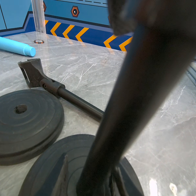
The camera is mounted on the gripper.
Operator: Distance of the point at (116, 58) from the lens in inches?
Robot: 17 inches
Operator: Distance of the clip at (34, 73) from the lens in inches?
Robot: 7 inches
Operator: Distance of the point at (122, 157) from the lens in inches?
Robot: 2 inches
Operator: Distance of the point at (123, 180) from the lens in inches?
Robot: 3 inches
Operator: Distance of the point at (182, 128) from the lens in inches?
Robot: 8 inches
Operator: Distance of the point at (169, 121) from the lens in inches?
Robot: 8 inches
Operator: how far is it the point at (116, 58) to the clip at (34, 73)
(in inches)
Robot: 12 inches
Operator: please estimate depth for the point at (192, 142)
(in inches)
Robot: 7 inches
